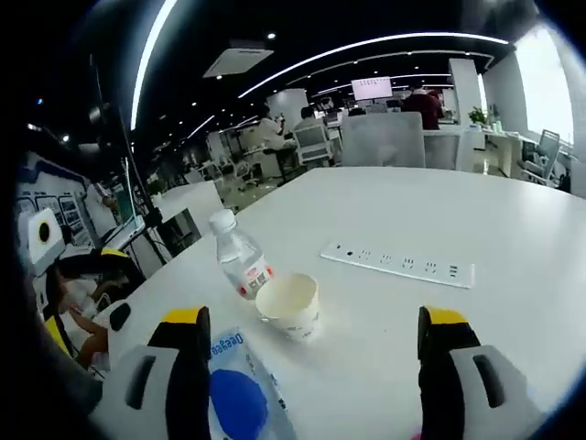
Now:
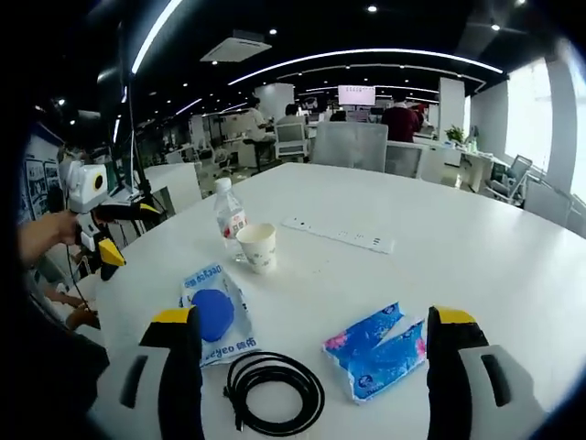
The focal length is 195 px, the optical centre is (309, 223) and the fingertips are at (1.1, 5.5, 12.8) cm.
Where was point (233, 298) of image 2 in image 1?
[264, 386]
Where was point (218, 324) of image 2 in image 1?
[246, 426]
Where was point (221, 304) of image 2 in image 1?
[246, 394]
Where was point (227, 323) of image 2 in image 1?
[259, 423]
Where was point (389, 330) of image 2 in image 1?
out of view
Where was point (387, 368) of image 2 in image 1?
out of view
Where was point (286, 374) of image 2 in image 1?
out of view
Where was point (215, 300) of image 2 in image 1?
[238, 388]
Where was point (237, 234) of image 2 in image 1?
[258, 296]
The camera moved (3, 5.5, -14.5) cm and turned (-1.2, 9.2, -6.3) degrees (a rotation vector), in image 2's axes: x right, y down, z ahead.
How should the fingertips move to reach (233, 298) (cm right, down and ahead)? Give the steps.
Same point in image 1: (264, 386)
Lens distortion: too large to triangulate
Depth ~ 30.8 cm
Right of the camera ~ -13.4 cm
Down from the camera ~ 13.3 cm
Offset = (right, down, depth) - fingertips = (-13.4, 13.3, 30.8) - (1.1, 5.5, 12.8) = (-14.5, 7.8, 18.0) cm
Between the fingers? no
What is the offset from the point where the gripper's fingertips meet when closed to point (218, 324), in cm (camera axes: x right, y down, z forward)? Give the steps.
Same point in image 1: (246, 426)
Lens distortion: too large to triangulate
Depth ~ 25.6 cm
Right of the camera ~ -14.6 cm
Down from the camera ~ 16.3 cm
Offset = (right, down, depth) - fingertips = (-14.6, 16.3, 25.6) - (1.1, 5.5, 12.8) = (-15.7, 10.8, 12.8) cm
Between the fingers? no
